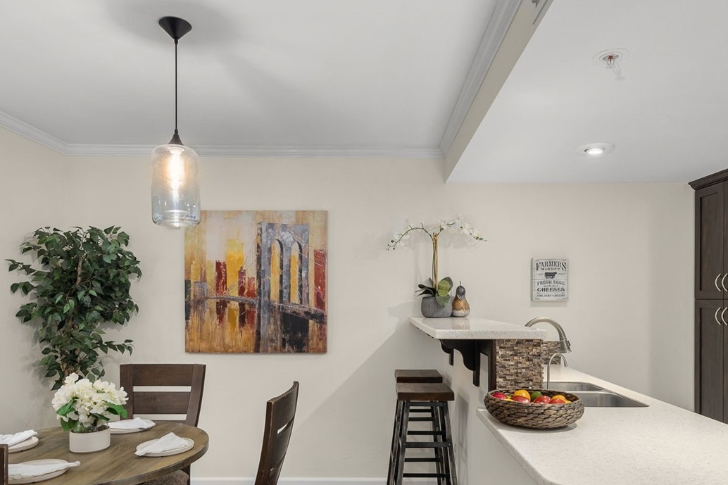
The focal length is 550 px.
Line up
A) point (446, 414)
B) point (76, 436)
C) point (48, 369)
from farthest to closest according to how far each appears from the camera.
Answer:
1. point (48, 369)
2. point (446, 414)
3. point (76, 436)

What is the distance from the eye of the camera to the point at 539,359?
2077 millimetres

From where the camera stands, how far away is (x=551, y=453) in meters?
1.38

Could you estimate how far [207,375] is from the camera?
3867mm

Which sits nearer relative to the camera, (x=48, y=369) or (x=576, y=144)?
(x=576, y=144)

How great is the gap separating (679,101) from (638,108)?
0.49 feet

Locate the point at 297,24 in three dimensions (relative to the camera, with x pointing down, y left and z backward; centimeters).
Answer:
(-84, 26, -228)

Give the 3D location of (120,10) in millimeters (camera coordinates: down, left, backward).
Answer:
(-866, 919, -2210)

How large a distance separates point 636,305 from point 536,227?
0.90m

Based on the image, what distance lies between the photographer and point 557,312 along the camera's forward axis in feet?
12.6

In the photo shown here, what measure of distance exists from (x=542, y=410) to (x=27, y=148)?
3550mm

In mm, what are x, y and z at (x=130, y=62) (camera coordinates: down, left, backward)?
(-818, 1075, -2666)

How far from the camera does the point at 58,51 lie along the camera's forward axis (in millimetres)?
2571

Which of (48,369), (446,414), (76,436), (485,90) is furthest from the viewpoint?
(48,369)

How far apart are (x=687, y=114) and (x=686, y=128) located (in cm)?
23

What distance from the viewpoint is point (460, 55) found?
250 cm

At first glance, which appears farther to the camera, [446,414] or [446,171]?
[446,171]

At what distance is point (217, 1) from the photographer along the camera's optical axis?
83.9 inches

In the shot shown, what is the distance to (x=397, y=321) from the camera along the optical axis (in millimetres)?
3850

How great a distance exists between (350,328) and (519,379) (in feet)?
6.26

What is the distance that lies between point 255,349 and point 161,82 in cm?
183

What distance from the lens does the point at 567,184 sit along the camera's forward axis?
154 inches
